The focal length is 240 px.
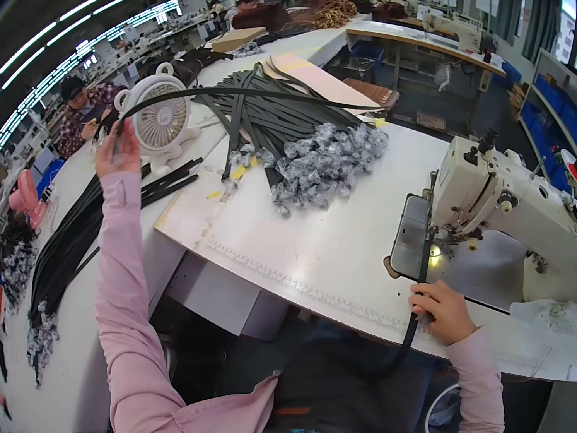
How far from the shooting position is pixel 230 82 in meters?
0.814

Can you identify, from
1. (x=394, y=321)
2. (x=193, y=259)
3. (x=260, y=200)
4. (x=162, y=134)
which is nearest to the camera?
(x=394, y=321)

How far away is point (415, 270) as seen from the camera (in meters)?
0.369

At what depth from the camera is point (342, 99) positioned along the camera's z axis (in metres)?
0.657

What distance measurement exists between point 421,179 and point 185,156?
2.056 ft

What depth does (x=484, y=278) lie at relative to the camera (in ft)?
1.138

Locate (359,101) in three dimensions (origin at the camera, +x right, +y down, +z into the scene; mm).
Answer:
(219, -364, 656)

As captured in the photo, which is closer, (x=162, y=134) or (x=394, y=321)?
(x=394, y=321)

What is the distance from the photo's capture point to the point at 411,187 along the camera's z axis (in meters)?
0.461

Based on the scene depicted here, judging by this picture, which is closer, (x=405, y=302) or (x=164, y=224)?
(x=405, y=302)

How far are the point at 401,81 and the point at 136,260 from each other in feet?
7.582

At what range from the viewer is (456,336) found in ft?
0.862

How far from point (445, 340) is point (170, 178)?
0.706 m

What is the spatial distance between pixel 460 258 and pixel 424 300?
136 millimetres

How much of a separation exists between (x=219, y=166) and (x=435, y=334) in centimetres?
58.8

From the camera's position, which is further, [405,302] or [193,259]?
[193,259]

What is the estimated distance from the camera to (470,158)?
209mm

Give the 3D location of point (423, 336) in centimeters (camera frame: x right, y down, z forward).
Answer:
(22.1, 19.6, 30.5)

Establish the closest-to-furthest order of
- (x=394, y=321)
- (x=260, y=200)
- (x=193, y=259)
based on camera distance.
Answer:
(x=394, y=321), (x=260, y=200), (x=193, y=259)

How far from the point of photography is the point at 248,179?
0.528m

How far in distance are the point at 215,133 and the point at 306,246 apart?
0.456 meters

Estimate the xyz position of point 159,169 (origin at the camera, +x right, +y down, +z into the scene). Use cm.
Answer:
(-36.2, -13.5, 58.7)

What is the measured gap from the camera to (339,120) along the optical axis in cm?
52.0
